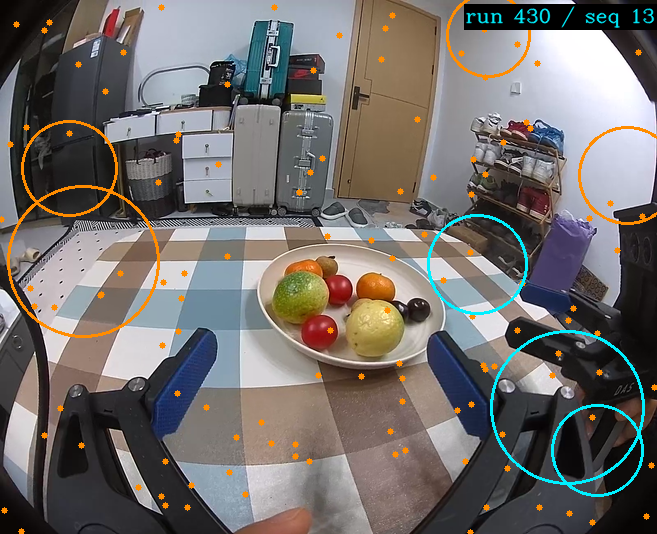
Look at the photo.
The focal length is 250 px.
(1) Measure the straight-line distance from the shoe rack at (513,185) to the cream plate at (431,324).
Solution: About 1.8 m.
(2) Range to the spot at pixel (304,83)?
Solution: About 1.5 m.
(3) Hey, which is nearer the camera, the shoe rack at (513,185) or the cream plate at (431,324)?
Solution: The cream plate.
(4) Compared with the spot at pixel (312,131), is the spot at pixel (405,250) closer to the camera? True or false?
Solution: True.
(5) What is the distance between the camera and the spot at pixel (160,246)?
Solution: About 0.4 m.
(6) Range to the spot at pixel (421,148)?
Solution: About 2.4 m.
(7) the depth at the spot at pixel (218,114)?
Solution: About 1.4 m.
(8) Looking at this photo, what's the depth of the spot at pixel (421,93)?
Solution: About 2.0 m.
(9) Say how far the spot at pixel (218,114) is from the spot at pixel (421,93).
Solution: About 2.0 m.
